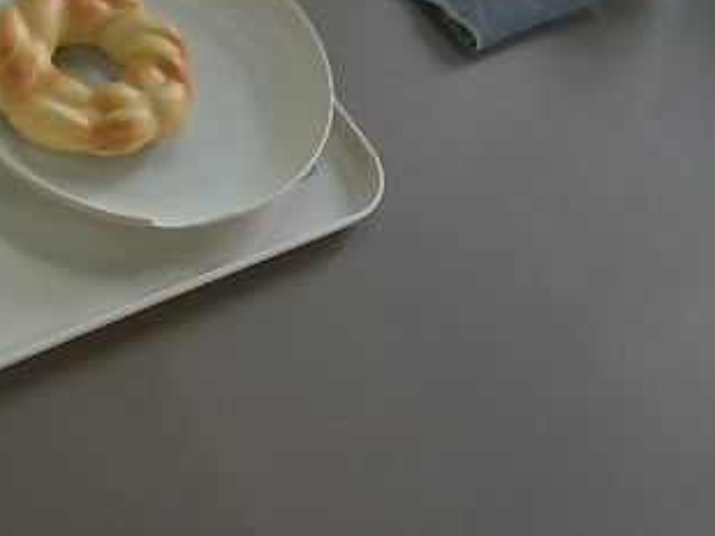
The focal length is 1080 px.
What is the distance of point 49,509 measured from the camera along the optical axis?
1.401ft

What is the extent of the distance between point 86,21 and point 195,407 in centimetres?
20.4

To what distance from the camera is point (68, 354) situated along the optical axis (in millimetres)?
468

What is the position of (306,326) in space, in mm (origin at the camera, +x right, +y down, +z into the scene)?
(-25, 28, 521)

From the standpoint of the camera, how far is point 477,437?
0.51 m

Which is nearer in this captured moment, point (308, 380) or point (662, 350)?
point (308, 380)

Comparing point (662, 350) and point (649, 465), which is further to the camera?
point (662, 350)

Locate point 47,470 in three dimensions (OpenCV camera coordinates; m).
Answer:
(-0.126, 0.082, 0.436)

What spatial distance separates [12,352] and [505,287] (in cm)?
25.7

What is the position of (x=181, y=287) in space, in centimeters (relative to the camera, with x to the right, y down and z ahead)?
(-7.9, 0.9, 48.1)

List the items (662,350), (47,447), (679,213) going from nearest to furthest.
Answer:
(47,447), (662,350), (679,213)

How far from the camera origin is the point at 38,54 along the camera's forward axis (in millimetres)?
495

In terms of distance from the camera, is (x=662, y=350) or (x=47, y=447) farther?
(x=662, y=350)

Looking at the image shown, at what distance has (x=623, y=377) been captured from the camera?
0.56m

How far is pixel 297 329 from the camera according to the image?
51.8 centimetres

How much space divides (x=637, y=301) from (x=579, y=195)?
7.4 cm

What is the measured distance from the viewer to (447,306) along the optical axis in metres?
0.56

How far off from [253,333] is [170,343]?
0.04m

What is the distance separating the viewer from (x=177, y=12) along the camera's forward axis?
1.907ft

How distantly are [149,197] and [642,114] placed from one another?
34.1 cm

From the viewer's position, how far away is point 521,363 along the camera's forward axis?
0.55m

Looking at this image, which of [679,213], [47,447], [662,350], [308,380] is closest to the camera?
[47,447]

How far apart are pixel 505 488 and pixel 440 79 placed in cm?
26.8
